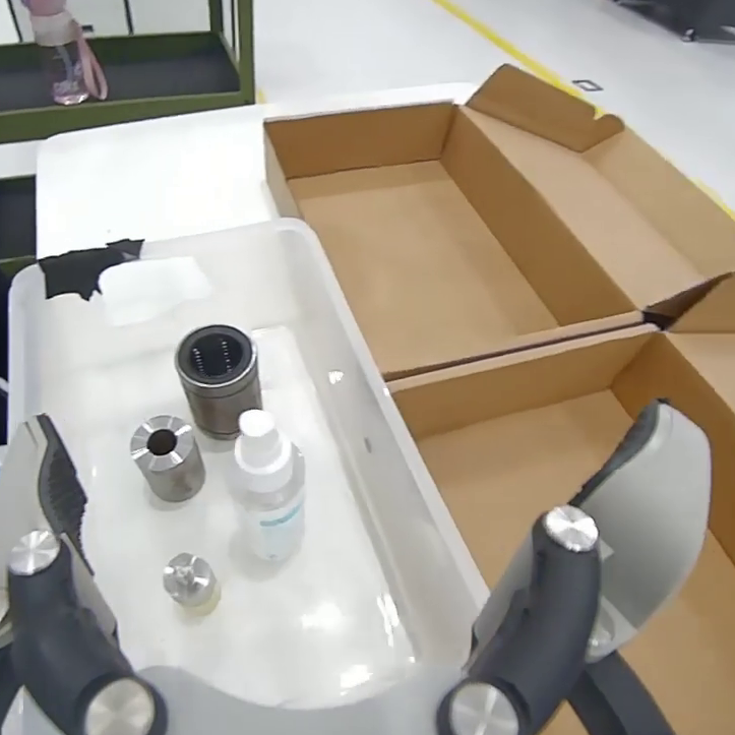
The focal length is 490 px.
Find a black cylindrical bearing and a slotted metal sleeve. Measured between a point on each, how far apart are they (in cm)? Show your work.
Black cylindrical bearing: pixel (215, 379), depth ≈ 29.5 cm
Slotted metal sleeve: pixel (165, 457), depth ≈ 28.7 cm
Difference across the image ≈ 5.4 cm
Depth difference = 29.5 - 28.7 = 0.8 cm
Distance = sqrt(difference across the image^2 + depth difference^2) = sqrt(5.4^2 + 0.8^2) = 5.5 cm
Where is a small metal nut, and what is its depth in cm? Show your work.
Position in the image: (190, 580)
Edges: (174, 601), (210, 565)
Apparent size = sqrt((210 - 174)^2 + (601 - 565)^2) = 51 px
Real size ≈ 2.7 cm
Depth = focal length * real size / apparent size = 490 * 2.7 / 51 = 25.9 cm
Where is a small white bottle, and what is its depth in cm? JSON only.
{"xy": [268, 494], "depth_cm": 22.6}
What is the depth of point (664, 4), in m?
2.64
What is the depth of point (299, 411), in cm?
36.7
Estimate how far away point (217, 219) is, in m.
0.49
